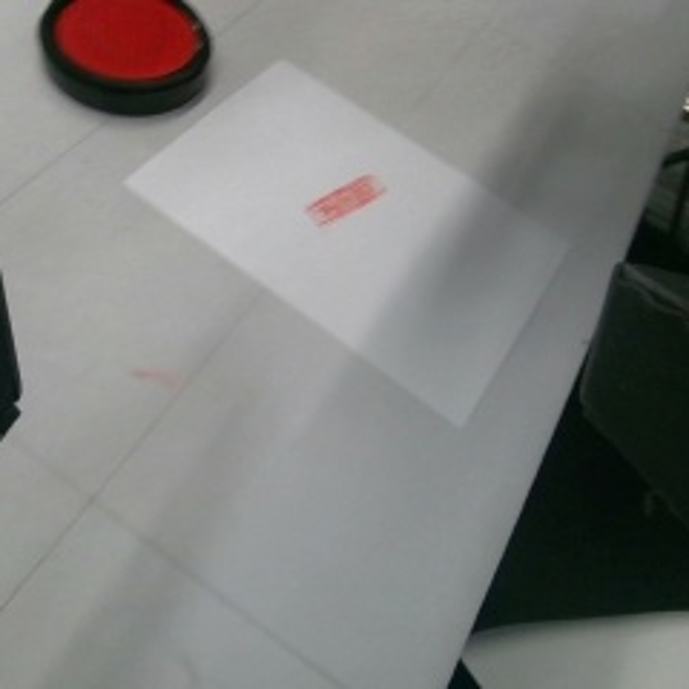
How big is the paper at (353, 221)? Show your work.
Real size ≈ 14.6 cm
Edge pixels: (208, 118), (514, 337)
Apparent size = sqrt((514 - 208)^2 + (337 - 118)^2) = 376 px
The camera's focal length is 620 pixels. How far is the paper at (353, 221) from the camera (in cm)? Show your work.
Depth = focal length * real size / apparent size = 620 * 14.6 / 376 = 24.1 cm
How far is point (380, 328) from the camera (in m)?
0.217
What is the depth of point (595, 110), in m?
0.300
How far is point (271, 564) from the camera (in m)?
0.173
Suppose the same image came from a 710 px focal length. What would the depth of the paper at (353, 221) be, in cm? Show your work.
Depth = focal length * real size / apparent size = 710 * 14.6 / 376 = 27.6 cm
